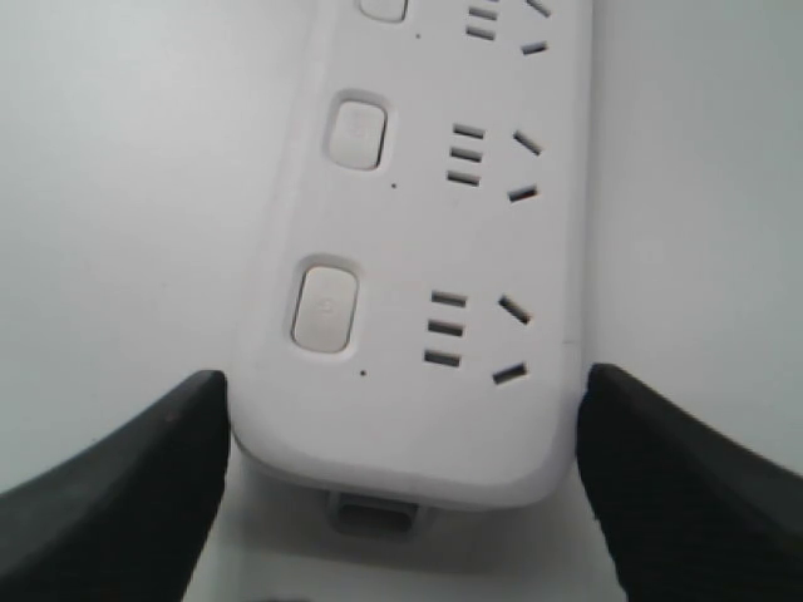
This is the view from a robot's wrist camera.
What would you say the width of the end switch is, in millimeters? 11
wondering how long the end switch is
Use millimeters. 18
